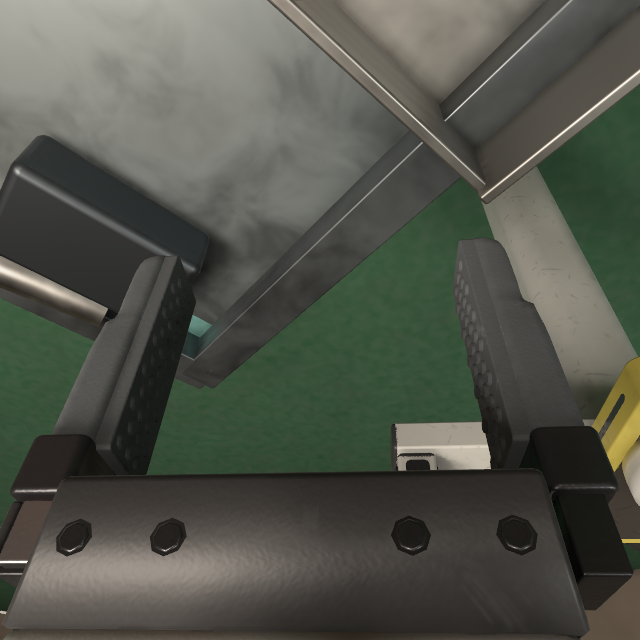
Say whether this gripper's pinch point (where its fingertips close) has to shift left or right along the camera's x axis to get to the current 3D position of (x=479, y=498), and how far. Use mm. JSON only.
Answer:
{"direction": "right", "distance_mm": 21}

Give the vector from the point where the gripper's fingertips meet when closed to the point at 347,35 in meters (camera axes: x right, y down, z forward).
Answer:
(0.015, -0.137, 0.133)

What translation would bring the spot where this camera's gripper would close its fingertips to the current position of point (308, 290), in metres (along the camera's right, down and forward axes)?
(-0.009, -0.012, 0.284)

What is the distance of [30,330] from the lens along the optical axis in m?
1.837

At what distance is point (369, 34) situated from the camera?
0.966ft

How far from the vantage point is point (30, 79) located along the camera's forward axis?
0.327 metres

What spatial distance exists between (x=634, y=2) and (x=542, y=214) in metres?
0.492

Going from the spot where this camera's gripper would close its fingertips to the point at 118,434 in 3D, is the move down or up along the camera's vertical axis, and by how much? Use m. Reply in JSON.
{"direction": "down", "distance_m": 0.034}

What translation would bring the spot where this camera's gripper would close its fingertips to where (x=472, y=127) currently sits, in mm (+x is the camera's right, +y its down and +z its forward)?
(95, -107, 181)

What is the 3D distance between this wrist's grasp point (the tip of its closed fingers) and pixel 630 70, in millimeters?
219

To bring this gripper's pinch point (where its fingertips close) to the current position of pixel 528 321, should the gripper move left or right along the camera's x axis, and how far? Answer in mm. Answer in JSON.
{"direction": "right", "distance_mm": 42}

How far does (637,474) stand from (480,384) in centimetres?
33.8

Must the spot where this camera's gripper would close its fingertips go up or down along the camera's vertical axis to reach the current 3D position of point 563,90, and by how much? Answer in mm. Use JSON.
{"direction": "up", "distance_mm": 115}

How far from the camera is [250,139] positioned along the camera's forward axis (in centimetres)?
35.2

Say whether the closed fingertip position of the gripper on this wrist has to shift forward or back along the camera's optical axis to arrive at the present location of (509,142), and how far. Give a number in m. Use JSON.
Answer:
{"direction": "forward", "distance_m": 0.165}

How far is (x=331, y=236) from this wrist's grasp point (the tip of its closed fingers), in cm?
24.9

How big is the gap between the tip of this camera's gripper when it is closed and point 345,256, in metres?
0.260

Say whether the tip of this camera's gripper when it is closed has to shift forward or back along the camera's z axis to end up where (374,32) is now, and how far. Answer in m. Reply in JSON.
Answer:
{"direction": "forward", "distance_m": 0.164}

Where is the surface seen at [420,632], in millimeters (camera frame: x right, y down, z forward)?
(11, 35, 56)

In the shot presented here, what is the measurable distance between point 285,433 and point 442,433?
1932 mm
